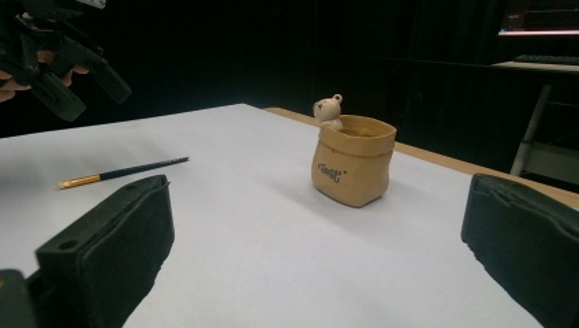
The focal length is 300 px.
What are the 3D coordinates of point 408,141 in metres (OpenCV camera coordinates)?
(0.671, -0.125, 1.661)

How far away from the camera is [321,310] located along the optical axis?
193 millimetres

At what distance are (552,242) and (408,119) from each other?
1.617 m

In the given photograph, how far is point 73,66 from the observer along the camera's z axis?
1.096ft

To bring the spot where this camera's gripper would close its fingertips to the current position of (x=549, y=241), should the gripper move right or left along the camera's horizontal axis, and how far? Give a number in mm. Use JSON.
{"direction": "right", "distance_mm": 47}

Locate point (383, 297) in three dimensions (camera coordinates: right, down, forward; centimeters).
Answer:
(6.5, 9.3, 20.5)

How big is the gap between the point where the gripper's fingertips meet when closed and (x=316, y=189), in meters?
0.236

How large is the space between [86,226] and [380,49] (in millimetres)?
1650

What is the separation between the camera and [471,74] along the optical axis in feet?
3.312

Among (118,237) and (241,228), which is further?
(241,228)

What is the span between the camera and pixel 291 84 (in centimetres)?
163.7

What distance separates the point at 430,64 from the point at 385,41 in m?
0.481

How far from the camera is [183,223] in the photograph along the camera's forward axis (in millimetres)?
277

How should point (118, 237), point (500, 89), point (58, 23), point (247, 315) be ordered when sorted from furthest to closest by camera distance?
point (500, 89), point (58, 23), point (247, 315), point (118, 237)

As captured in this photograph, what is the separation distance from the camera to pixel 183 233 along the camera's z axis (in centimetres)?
26.4

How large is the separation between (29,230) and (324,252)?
0.259 meters

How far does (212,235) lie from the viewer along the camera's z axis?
0.261 metres

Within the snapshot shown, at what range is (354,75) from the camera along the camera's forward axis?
152.4 centimetres

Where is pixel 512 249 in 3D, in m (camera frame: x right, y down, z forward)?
(0.055, 0.021, 0.072)

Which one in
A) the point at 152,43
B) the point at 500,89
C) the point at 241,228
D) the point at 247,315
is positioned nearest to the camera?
the point at 247,315

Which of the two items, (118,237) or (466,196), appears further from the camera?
(466,196)

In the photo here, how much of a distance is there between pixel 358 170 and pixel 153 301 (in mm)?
203

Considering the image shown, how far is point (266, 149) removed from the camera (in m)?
0.459

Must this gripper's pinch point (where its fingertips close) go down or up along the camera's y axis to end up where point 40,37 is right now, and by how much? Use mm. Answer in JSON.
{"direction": "up", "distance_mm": 129}

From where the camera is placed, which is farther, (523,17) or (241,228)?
(523,17)

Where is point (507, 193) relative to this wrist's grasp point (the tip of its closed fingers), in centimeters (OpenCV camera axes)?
(4.7, 0.1, -3.7)

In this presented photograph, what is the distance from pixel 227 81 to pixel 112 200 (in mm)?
1366
